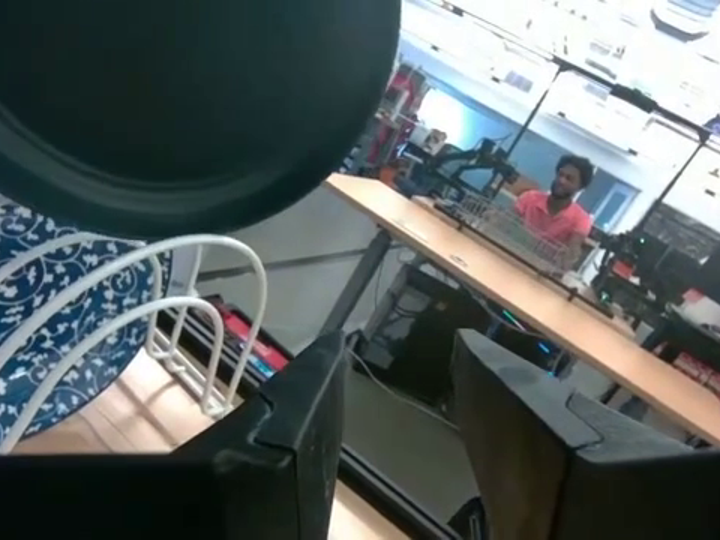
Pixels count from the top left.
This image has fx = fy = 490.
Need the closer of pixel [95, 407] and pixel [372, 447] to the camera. pixel [95, 407]
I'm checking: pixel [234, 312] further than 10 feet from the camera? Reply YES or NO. NO
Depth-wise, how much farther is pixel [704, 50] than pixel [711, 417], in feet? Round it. 7 feet
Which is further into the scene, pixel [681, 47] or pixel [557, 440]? pixel [681, 47]
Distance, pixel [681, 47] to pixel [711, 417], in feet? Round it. 11 feet
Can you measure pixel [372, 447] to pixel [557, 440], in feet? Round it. 7 feet
